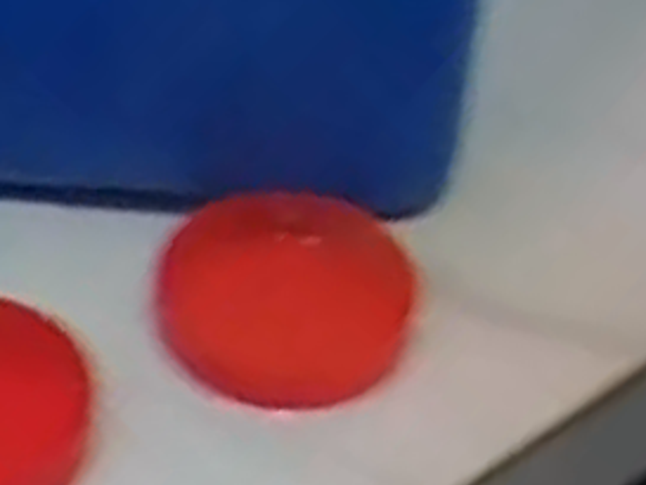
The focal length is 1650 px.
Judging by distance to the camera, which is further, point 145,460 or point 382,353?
point 382,353

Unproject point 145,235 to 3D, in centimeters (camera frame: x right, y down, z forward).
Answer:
(-8.8, -0.4, 82.3)

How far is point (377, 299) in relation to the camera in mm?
822

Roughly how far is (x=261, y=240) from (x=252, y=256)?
1.3 cm

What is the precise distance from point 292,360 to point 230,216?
8.9 cm

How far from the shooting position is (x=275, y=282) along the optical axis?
84.8cm

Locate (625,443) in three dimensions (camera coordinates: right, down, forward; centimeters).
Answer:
(23.9, 15.9, 131.3)

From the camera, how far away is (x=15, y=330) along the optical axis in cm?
70.3

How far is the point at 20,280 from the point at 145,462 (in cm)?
16.9

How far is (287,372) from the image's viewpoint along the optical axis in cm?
88.1

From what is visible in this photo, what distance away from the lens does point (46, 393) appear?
707 mm

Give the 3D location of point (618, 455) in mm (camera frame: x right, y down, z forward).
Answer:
(233, 168, 1311)

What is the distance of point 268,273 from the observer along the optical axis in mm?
848

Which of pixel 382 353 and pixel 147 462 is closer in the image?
pixel 147 462

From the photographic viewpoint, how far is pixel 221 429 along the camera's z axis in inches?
27.93

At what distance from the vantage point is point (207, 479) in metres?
0.716

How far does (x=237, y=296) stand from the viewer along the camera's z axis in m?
0.865

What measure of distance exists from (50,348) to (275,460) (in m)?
0.107

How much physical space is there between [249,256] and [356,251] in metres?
0.067

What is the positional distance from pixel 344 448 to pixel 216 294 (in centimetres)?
17.8

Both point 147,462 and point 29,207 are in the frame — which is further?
point 29,207
